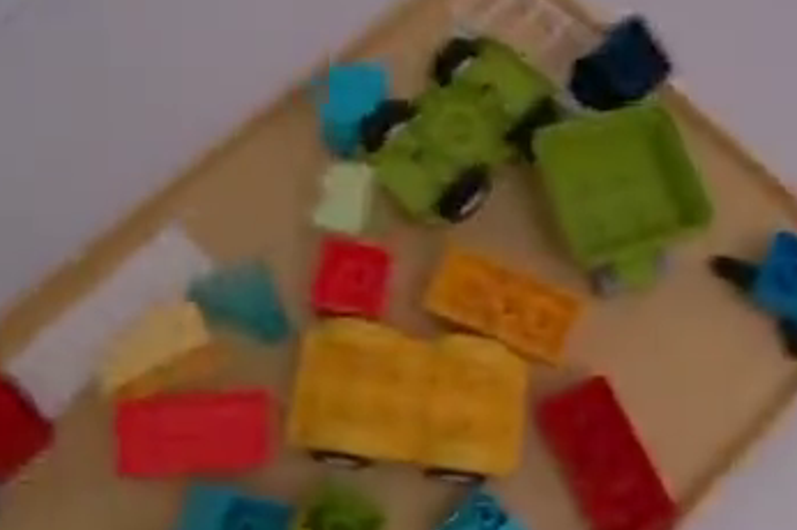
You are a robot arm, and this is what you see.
The length of the orange-yellow brick is about sixty-five millimetres.
The green wheeled chassis has a depth from the camera of four hundred seventeen millimetres.
The real width of the orange-yellow brick is roughly thirty-three millimetres.
The distance from the camera to the orange-yellow brick is three hundred ninety-four millimetres.
